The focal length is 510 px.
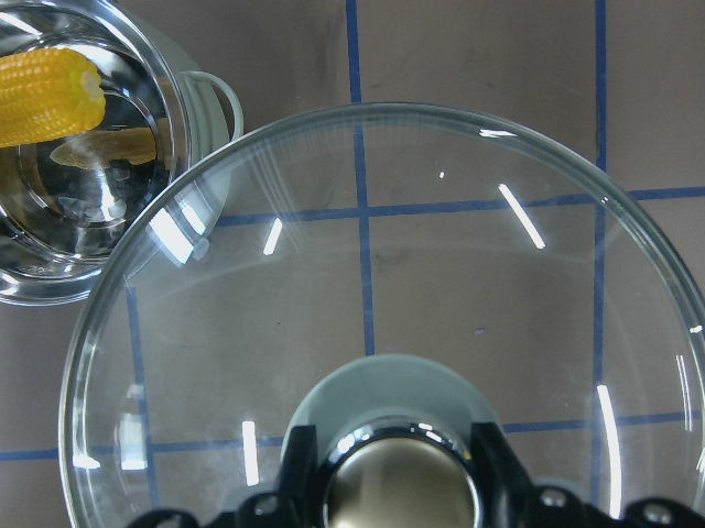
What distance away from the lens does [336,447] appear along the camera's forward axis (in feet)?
0.45

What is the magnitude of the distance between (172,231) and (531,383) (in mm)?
425

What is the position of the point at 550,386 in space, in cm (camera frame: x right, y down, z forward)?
(19.6, 13.0, 52.2)

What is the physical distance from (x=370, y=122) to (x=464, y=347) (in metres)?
0.37

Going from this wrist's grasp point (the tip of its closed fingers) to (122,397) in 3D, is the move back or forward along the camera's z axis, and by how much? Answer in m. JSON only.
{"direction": "forward", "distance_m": 0.059}

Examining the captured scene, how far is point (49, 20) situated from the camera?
384 millimetres

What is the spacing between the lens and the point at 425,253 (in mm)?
503

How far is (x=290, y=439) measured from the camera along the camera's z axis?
0.15 metres

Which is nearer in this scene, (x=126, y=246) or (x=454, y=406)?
(x=454, y=406)

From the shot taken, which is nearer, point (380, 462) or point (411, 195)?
point (380, 462)

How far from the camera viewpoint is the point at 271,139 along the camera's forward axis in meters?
0.20

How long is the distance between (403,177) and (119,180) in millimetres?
261

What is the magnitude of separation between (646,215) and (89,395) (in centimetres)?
22.6

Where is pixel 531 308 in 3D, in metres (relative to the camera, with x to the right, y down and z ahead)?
(0.174, 0.049, 0.515)

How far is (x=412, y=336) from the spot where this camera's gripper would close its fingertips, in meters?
0.36

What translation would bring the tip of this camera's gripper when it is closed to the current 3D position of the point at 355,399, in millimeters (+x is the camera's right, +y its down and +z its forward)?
(-12, -18, -6)

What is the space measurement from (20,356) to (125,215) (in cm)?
20.3

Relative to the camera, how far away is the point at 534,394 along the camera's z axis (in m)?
0.53

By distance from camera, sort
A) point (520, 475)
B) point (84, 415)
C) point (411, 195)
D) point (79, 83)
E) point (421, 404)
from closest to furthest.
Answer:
point (520, 475)
point (421, 404)
point (84, 415)
point (79, 83)
point (411, 195)

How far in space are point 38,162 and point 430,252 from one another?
374 mm

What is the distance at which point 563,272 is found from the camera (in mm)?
491

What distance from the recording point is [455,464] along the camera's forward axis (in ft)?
0.43

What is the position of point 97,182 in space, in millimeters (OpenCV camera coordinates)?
(-241, -72, 467)

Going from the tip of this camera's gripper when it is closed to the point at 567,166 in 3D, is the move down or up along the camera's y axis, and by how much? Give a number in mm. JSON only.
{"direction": "up", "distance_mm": 95}

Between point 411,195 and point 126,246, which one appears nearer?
point 126,246

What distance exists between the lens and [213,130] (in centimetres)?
39.8

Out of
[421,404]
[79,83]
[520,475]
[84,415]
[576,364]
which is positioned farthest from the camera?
[576,364]
